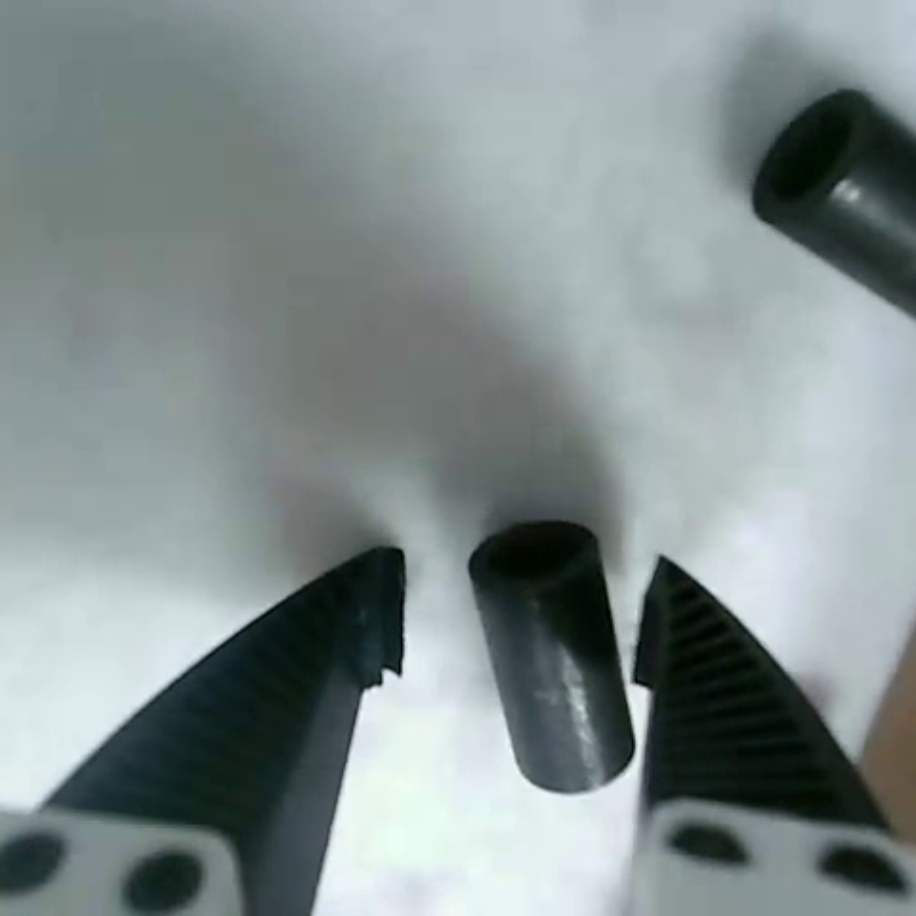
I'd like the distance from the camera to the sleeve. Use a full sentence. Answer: The camera depth at the sleeve is 0.112 m.
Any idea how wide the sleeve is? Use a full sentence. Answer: The sleeve has a width of 0.017 m.
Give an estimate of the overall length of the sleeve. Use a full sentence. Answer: Tip to tip, the sleeve measures about 0.037 m.
